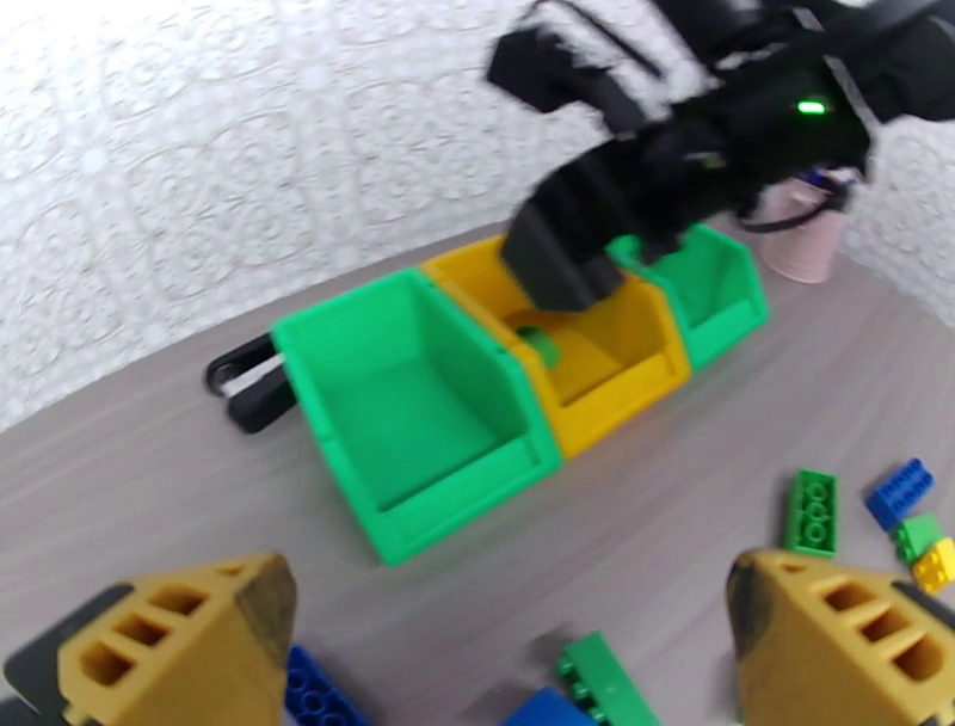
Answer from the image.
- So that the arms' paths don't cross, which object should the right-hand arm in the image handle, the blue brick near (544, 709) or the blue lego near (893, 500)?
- the blue lego
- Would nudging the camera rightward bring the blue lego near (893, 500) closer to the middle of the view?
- yes
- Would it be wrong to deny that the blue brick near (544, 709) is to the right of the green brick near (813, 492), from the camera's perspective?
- no
